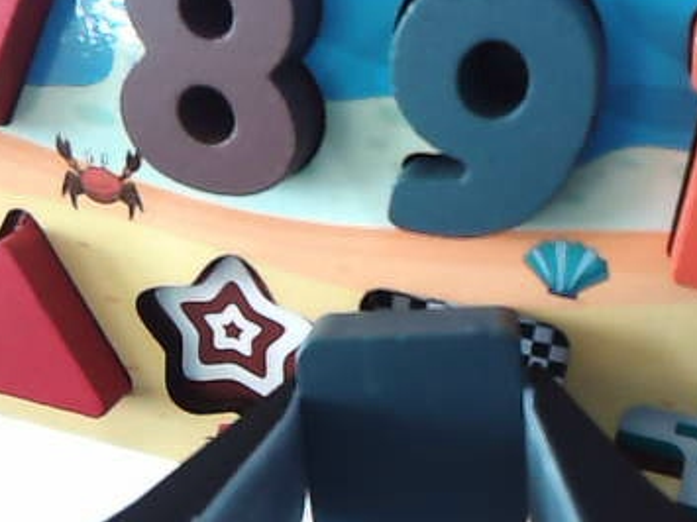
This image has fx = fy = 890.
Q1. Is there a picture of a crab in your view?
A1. Yes, a red crab is printed on the left side of the board.

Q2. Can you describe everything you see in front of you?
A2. I see a beach-themed puzzle board with a purple-brown number 8, a blue number 9, a red triangular piece and a striped star. A crab and a teal shell are printed on the board. In the foreground, a dark blue block-like object sits between my gripper's fingers.

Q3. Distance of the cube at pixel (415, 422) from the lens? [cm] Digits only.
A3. 12.6

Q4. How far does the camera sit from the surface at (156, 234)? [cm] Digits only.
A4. 15.3

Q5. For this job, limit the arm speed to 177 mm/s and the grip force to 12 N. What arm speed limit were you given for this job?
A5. 177 mm/s

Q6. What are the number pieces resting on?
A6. They are resting on a colourful puzzle board printed with a beach scene.

